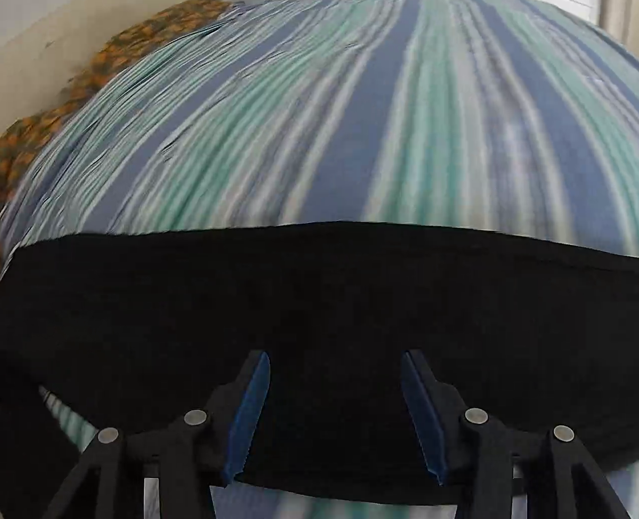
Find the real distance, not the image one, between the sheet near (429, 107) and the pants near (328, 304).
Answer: 24.1 cm
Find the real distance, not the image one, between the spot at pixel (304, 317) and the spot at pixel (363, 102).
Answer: 25.6 cm
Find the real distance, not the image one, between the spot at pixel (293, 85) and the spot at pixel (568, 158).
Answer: 35.6 cm
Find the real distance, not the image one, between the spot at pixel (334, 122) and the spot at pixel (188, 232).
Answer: 18.1 cm
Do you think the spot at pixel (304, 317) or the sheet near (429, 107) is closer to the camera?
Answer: the spot at pixel (304, 317)
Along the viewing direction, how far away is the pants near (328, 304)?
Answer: 18.3 cm
